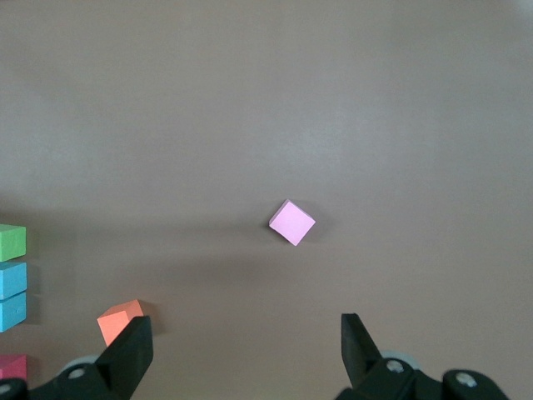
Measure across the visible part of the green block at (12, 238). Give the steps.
Physical span ≈ 6.3 cm
Endpoints: (12, 226), (12, 257)
Span in pixels = 257 - 226 = 31 px
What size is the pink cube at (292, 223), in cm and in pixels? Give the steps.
Physical span ≈ 6.6 cm
Endpoints: (277, 211), (305, 233)
Span in pixels = sqrt((305 - 277)^2 + (233 - 211)^2) = 36 px
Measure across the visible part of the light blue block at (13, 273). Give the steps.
Physical span ≈ 6.6 cm
Endpoints: (13, 262), (13, 295)
Span in pixels = 295 - 262 = 33 px
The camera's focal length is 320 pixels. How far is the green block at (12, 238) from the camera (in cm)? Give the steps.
Distance = focal length * physical span / span in pixels = 320 * 6.3 / 31 = 65.0 cm
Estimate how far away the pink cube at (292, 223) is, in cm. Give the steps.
Distance = focal length * physical span / span in pixels = 320 * 6.6 / 36 = 58.7 cm
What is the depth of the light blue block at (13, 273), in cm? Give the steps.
Distance = focal length * physical span / span in pixels = 320 * 6.6 / 33 = 64.0 cm
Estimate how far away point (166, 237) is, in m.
0.661
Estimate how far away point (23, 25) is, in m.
0.631
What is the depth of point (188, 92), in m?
0.635
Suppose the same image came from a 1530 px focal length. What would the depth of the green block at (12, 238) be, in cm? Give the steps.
Distance = focal length * physical span / span in pixels = 1530 * 6.3 / 31 = 310.9 cm
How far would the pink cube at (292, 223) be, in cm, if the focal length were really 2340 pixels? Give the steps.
Distance = focal length * physical span / span in pixels = 2340 * 6.6 / 36 = 429.0 cm
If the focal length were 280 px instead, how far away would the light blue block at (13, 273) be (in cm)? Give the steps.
Distance = focal length * physical span / span in pixels = 280 * 6.6 / 33 = 56.0 cm
